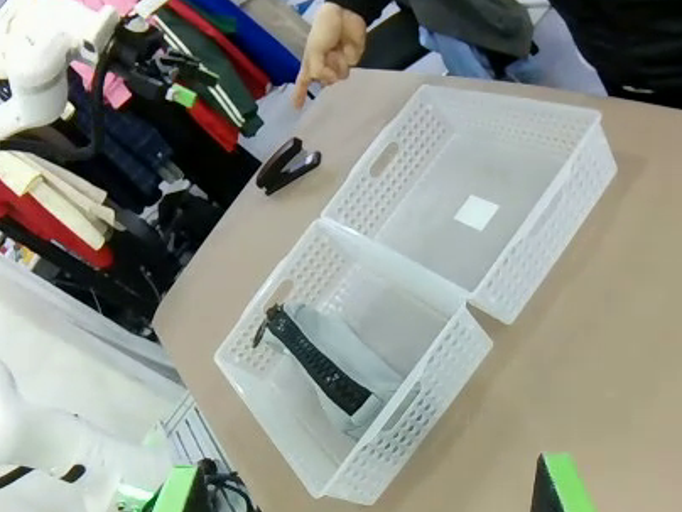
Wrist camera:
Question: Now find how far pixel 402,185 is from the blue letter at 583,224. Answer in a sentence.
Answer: I don't see any blue letter in this image.

